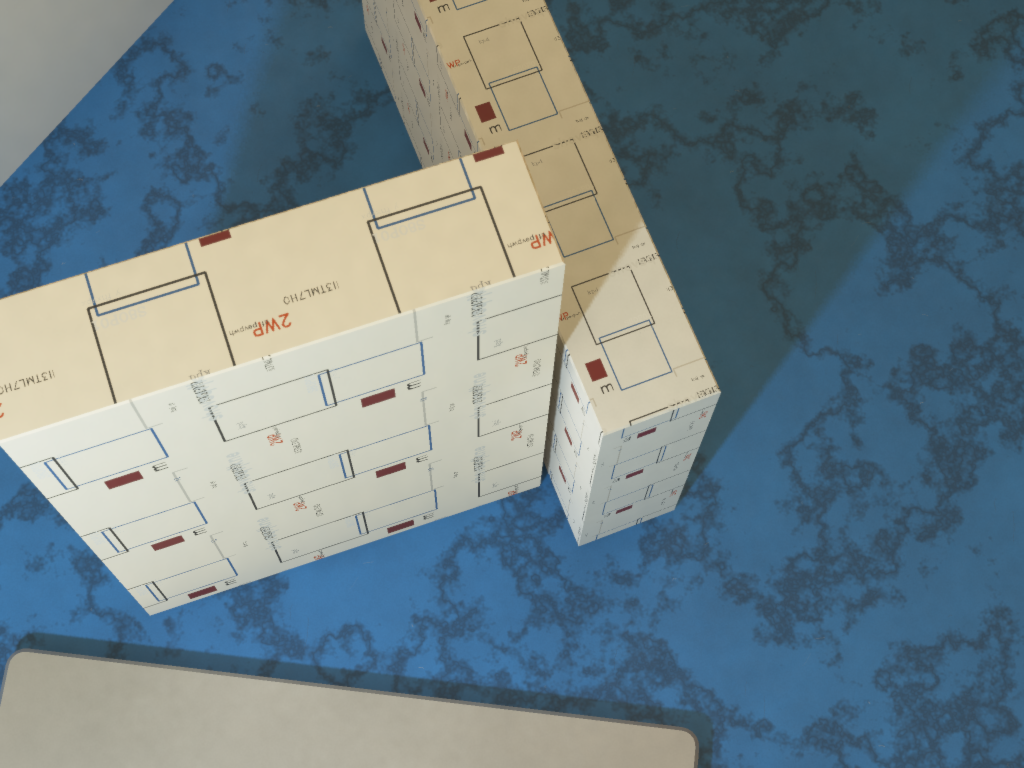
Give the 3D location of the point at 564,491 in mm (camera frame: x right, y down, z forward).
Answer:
(25, 52, 874)

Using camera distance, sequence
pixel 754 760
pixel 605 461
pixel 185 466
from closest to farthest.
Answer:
pixel 185 466
pixel 605 461
pixel 754 760

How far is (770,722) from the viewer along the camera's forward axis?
34.17 inches

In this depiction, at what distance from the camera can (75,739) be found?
84.8 cm

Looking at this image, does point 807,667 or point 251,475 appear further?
point 807,667

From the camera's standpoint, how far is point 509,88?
2.509 feet

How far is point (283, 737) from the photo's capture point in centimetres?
85.0

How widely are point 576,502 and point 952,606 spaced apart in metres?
0.198

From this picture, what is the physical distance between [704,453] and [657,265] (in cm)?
19.4

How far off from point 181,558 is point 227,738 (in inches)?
3.95

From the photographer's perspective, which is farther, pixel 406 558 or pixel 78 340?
pixel 406 558

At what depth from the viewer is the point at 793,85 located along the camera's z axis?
97.8 cm

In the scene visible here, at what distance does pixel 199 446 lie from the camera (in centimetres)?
67.5

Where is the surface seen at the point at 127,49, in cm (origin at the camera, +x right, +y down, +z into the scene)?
(-20.9, -18.2, 97.8)

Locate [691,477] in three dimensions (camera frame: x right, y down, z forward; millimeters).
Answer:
(90, 47, 907)

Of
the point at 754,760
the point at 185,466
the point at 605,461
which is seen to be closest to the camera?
the point at 185,466

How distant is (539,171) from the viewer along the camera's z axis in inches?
29.63

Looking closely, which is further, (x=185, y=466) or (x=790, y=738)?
(x=790, y=738)

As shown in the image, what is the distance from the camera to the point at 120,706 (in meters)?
0.854

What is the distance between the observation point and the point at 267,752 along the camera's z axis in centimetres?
84.8

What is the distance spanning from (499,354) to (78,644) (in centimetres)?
30.7

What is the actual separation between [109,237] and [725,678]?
390 mm

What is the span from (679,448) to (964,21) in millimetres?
355
